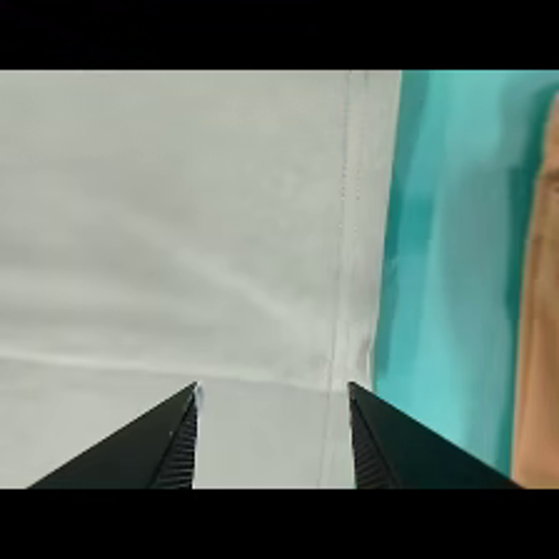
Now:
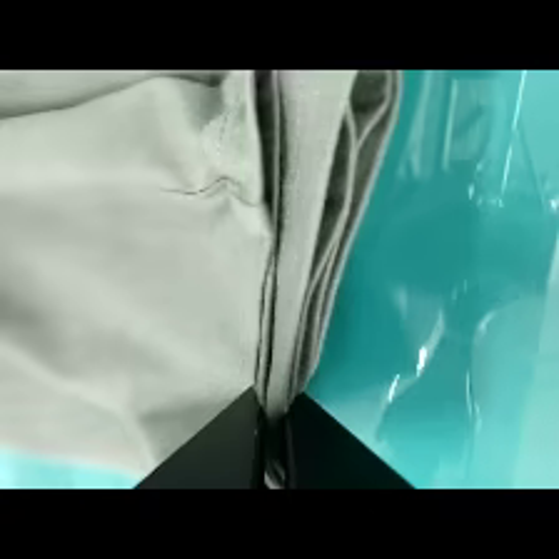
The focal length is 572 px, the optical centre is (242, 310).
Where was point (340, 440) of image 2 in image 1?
on the gripper
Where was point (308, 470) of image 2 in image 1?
on the gripper
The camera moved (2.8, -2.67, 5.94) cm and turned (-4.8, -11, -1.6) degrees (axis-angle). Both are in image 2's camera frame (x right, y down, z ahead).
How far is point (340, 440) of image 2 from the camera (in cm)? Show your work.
Same point in image 1: it moves with the camera, so can't triangulate
Depth ≈ 12.4 cm
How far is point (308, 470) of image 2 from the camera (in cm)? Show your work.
Same point in image 1: it moves with the camera, so can't triangulate
Depth ≈ 11.2 cm
